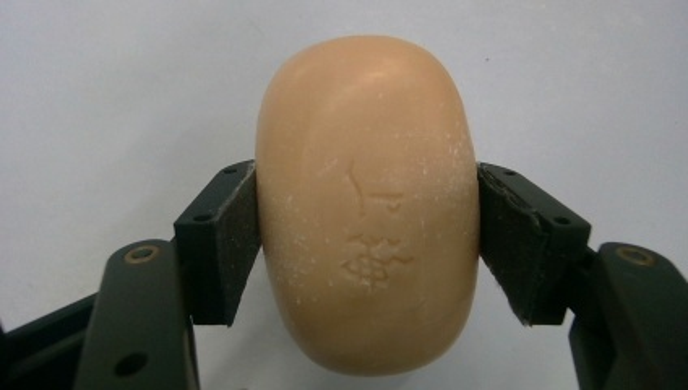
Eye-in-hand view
How much is the distance from pixel (348,200) to pixel (96,353)? Measure in millimeters. Leave out the unit.
52
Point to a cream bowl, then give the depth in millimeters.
Cream bowl not visible.
What is the distance between the camera and the tan soap bar? Measure in millimeters. Leave out the unit.
81
What's the 3D distance pixel (47,303) to pixel (140,142)? Measure in millimeters. Leave out the unit.
70
